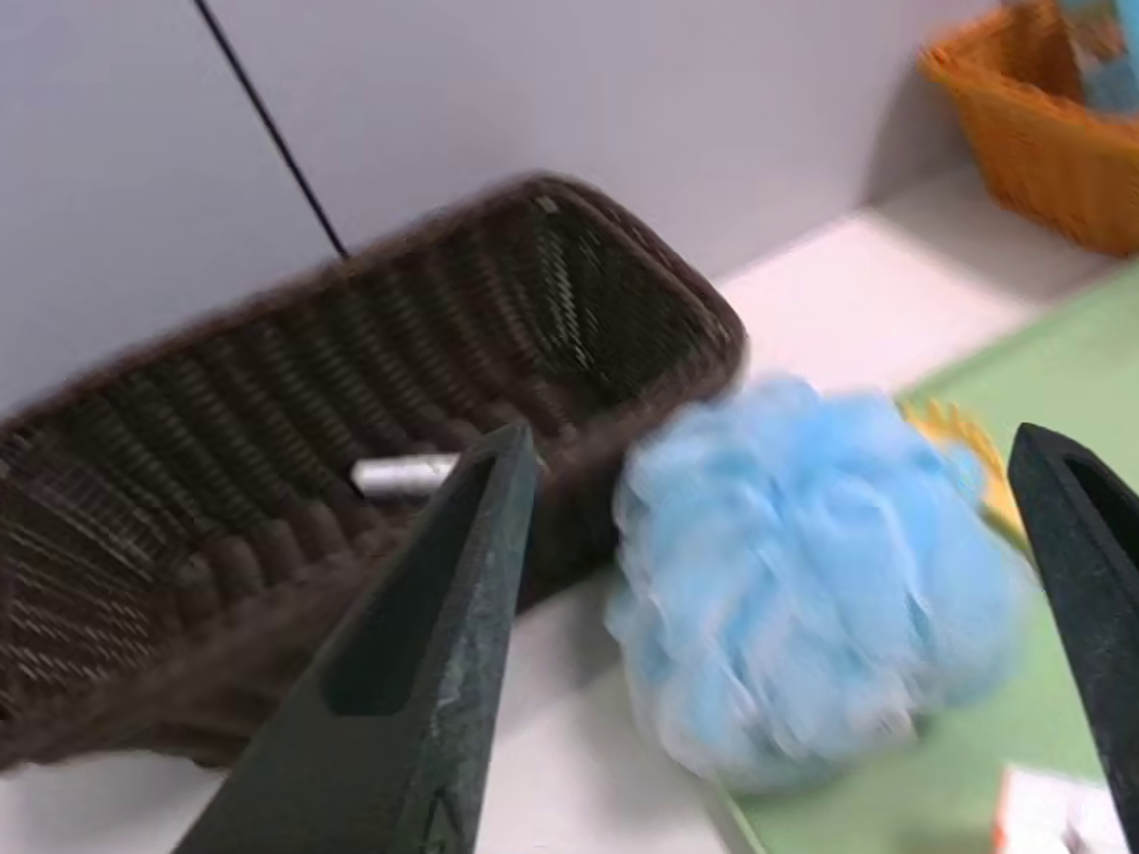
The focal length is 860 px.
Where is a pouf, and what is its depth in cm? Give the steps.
Location: (803, 582)
Edges: (749, 380), (873, 757)
Size in the image = sqrt((873 - 749)**2 + (757 - 380)**2) = 397 px
Real size ~ 11.9 cm
Distance from the camera = focal length * real size / size in the image = 860 * 11.9 / 397 = 25.8 cm
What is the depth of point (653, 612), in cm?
25.1
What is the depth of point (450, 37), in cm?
37.1
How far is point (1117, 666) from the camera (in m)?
0.094
